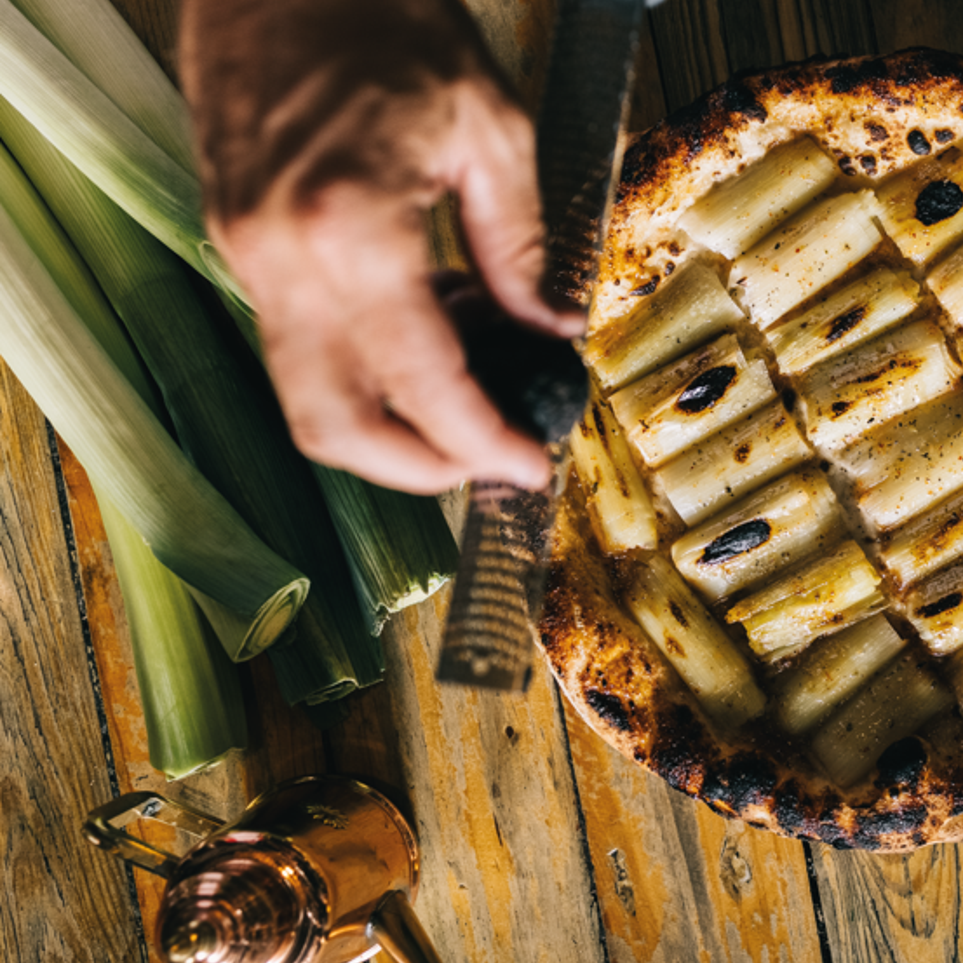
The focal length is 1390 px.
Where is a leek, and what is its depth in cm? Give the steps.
Position in the image: (173, 659)
Endpoints: (100, 488), (211, 760)
Size in the image = √((211 - 100)² + (760 - 488)²) = 294 px
True size ≈ 12.7 cm
Depth = focal length · true size / size in the image = 1390 · 12.7 / 294 = 60.0 cm
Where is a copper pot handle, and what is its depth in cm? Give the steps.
Position in the image: (136, 847)
Endpoints: (84, 829), (223, 826)
Size in the image = √((223 - 84)² + (829 - 826)²) = 139 px
True size ≈ 5.6 cm
Depth = focal length · true size / size in the image = 1390 · 5.6 / 139 = 56.0 cm
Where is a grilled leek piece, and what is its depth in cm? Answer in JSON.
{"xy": [925, 458], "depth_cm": 56.1}
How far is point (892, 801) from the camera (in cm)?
53.0
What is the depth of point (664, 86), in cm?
62.8
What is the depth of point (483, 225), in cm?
40.5
